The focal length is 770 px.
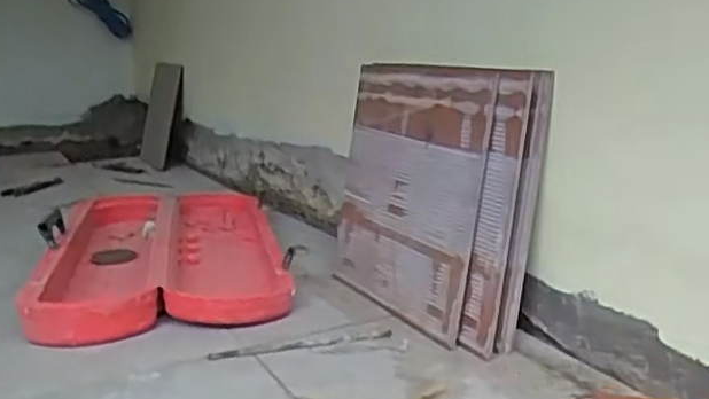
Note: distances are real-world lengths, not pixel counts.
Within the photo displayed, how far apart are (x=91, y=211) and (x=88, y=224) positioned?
35mm

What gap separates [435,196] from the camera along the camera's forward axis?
1147mm

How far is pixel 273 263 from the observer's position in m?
1.38

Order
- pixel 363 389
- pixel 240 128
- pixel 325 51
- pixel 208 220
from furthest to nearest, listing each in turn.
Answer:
pixel 240 128 → pixel 208 220 → pixel 325 51 → pixel 363 389

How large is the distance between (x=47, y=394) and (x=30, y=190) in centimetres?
162.3

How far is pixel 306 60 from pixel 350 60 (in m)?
0.17

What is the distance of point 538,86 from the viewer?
100.3 centimetres

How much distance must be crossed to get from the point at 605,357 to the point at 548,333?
0.362ft

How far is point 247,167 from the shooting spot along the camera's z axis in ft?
7.10

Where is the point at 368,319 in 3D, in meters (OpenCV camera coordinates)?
(0.023, 0.195, 1.252)

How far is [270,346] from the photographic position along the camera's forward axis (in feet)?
3.75

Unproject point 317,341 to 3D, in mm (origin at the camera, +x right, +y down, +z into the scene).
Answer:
(-56, 212, 1151)

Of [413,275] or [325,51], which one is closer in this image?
[413,275]

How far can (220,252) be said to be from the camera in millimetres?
1553

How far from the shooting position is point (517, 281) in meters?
1.07

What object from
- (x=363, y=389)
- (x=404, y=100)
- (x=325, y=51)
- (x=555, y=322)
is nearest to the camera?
(x=363, y=389)

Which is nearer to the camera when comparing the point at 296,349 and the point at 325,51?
the point at 296,349

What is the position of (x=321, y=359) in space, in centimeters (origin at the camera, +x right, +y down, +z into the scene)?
(-4.6, 22.5, 108.3)

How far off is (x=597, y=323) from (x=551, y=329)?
0.10 metres

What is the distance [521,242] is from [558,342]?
0.15m

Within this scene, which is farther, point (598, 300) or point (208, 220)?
point (208, 220)

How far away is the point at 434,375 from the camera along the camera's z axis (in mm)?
1012

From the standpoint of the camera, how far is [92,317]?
115.9cm
